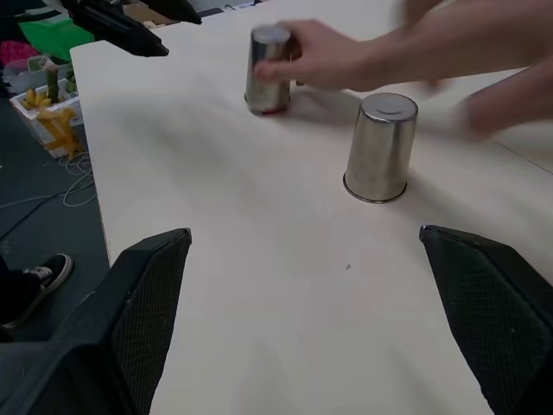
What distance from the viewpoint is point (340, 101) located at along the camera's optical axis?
425 mm

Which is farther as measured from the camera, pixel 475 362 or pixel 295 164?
pixel 295 164

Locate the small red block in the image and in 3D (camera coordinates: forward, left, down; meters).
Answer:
[270,112], at (0.415, 0.001, -0.115)

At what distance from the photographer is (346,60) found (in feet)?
1.039

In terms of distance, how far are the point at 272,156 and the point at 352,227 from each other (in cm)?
12.3

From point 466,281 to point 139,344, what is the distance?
73 millimetres

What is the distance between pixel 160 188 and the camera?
1.097 ft

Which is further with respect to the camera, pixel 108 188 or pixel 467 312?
pixel 108 188

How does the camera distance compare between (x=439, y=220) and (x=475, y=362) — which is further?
(x=439, y=220)

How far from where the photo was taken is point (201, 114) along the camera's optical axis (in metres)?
0.425

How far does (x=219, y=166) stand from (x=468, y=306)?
298 millimetres

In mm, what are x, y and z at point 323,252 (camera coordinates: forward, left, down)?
(268, -41, 35)

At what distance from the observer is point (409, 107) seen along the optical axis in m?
0.261

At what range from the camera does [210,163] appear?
13.99 inches

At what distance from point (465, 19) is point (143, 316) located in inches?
10.51

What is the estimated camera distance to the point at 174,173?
0.349m

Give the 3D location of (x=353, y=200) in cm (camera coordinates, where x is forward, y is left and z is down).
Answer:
(30.5, -7.3, -0.6)

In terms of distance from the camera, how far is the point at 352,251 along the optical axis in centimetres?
26.7
